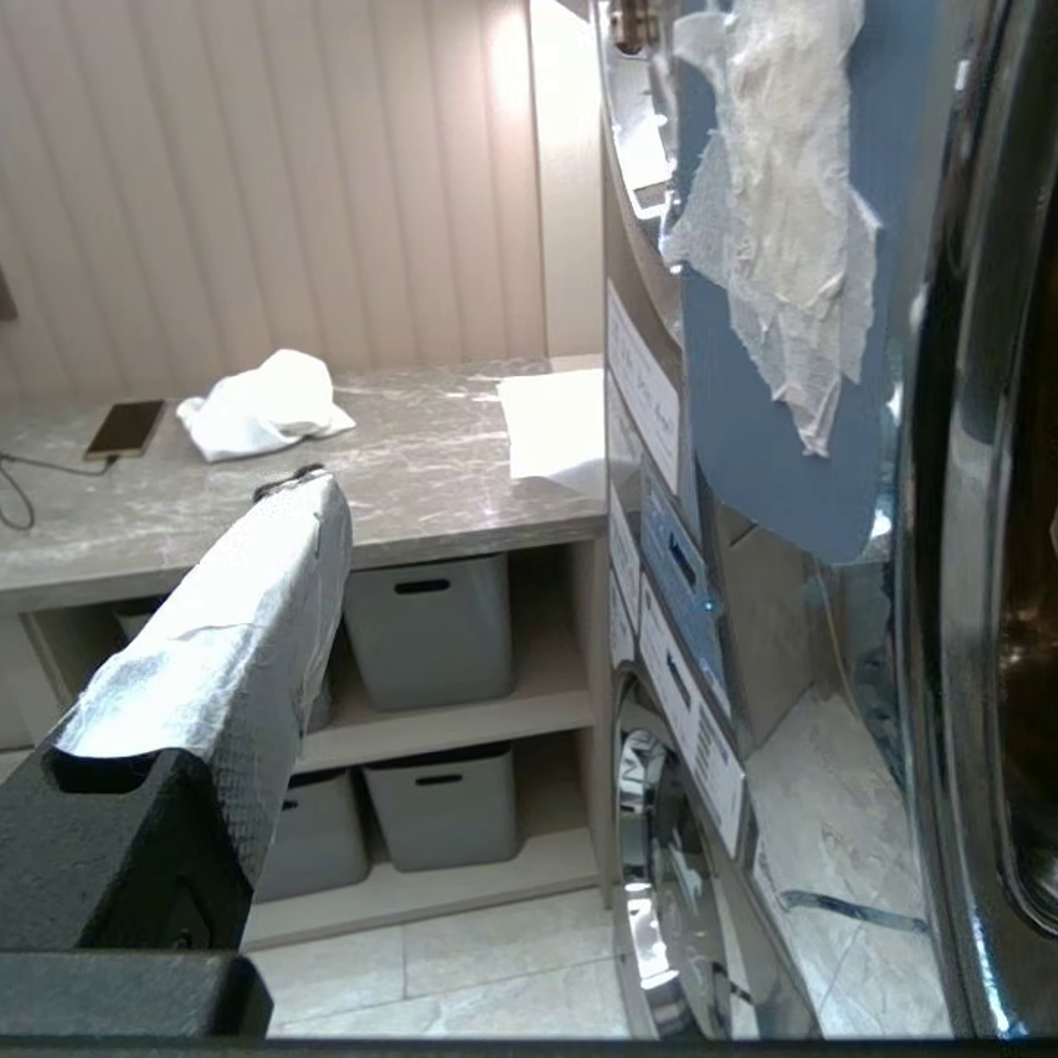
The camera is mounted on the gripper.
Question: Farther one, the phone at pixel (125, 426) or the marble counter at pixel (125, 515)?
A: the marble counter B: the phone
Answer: B

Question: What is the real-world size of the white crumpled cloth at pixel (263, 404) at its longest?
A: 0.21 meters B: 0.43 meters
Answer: A

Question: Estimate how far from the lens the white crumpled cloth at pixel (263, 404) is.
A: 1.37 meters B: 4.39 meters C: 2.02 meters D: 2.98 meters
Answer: A

